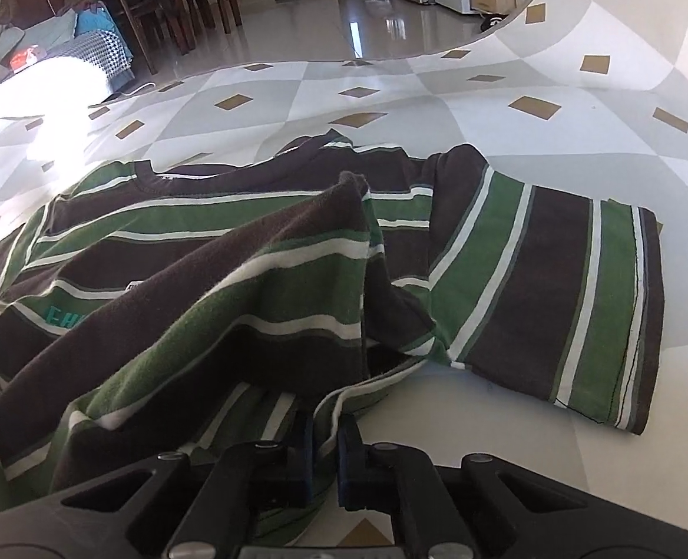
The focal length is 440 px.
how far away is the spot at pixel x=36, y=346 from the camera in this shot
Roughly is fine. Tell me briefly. 216mm.
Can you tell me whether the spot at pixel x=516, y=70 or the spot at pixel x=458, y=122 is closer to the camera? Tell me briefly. The spot at pixel x=458, y=122, I think.
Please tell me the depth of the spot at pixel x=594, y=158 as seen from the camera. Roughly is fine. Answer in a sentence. It's 298mm away.
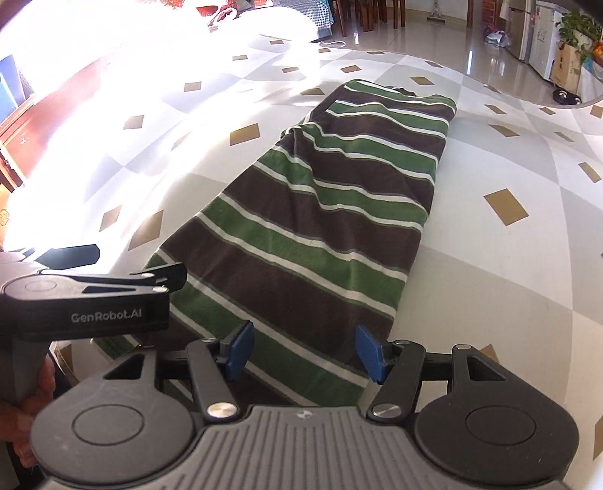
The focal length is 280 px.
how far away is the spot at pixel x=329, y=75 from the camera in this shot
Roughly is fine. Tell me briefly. 537mm.
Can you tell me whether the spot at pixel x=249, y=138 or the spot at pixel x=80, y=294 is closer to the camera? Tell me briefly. The spot at pixel x=80, y=294, I think.
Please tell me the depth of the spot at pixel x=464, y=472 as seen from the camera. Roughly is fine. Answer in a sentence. It's 34mm away.
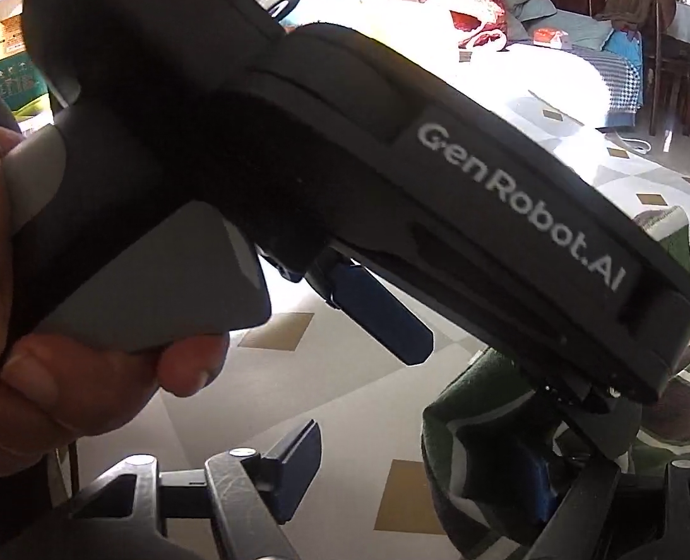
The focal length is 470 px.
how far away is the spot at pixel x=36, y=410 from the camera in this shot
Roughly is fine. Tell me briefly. 89mm.
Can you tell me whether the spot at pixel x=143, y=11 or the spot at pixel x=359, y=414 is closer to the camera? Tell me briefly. The spot at pixel x=143, y=11, I think.
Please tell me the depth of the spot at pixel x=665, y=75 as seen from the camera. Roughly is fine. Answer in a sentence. It's 1884mm away.
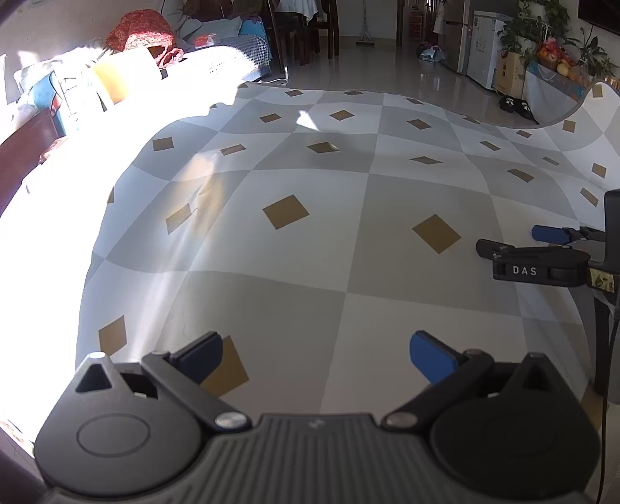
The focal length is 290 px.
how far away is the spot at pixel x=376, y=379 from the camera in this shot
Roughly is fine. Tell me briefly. 196mm.
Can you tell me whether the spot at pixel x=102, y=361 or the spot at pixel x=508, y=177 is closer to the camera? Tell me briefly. The spot at pixel x=102, y=361, I think.
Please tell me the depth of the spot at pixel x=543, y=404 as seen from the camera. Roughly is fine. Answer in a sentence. It's 52mm away.
